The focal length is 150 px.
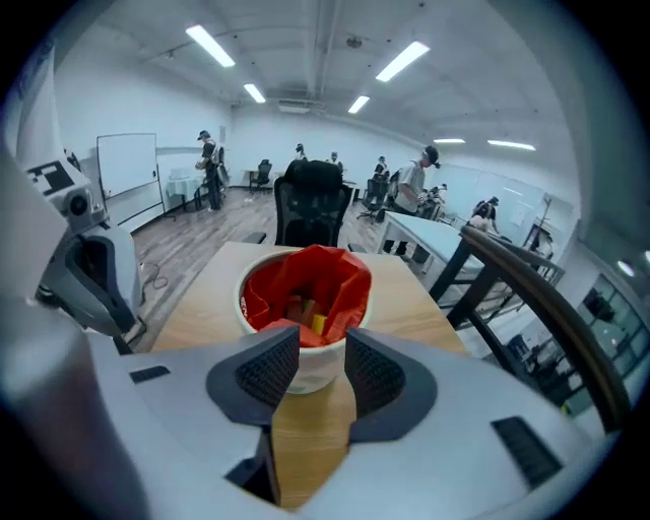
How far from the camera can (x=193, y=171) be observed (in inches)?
121.56

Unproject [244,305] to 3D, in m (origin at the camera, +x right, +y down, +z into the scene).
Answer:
(-0.094, 0.062, 0.171)

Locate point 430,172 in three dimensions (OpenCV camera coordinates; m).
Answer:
(4.146, -3.151, 4.729)

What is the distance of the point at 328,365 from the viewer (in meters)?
0.15

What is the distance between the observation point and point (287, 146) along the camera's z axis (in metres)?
4.28

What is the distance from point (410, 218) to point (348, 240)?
1.25 meters

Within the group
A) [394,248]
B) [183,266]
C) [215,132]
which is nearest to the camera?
[183,266]

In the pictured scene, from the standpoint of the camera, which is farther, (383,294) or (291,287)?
(383,294)

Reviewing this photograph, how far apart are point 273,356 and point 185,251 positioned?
248.5 centimetres

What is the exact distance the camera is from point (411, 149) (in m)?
4.29

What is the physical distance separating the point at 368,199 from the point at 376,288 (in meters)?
3.40

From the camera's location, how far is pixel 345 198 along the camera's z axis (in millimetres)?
993

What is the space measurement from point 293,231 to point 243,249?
1.641ft

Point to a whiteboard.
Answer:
(127, 164)

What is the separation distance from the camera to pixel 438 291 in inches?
22.47

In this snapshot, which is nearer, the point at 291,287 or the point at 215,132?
the point at 291,287

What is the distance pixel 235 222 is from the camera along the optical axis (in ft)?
8.75

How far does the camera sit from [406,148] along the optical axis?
168.84 inches
